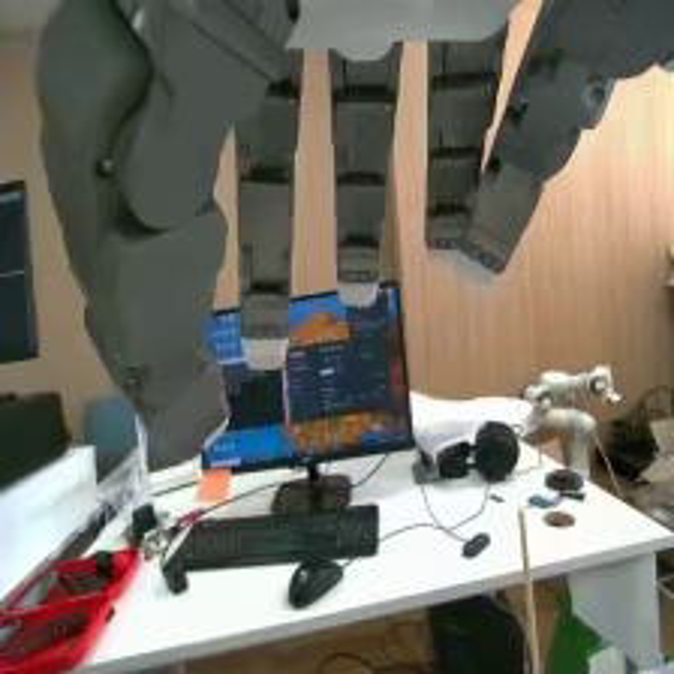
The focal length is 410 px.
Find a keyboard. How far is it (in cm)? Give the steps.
Pixel: (350, 531)
Edges: (181, 546), (379, 530)
Size in the image = sqrt((379 - 181)^2 + (546 - 530)^2) = 199 px
Physical size ≈ 43.8 cm
Distance from the camera = focal length * physical size / size in the image = 410 * 43.8 / 199 = 90.2 cm
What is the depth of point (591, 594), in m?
0.753
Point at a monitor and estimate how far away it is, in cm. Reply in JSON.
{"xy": [341, 392], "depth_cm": 105.3}
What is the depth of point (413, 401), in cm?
114.7
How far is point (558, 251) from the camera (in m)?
2.772
